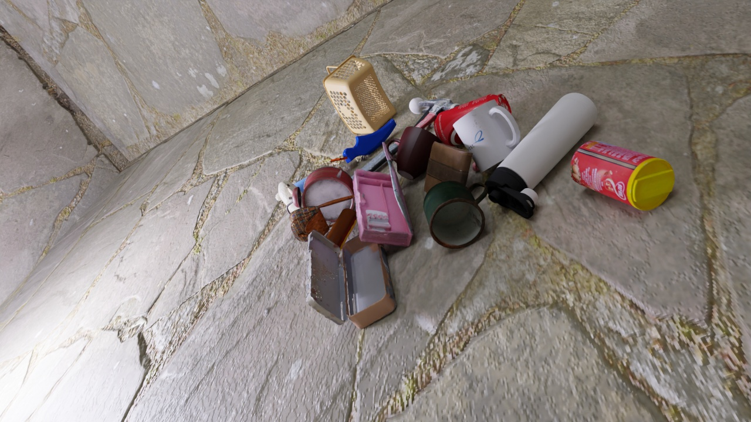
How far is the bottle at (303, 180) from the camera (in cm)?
130.8
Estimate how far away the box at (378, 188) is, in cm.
98.7
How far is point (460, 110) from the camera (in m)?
1.032
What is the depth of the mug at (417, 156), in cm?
109.6
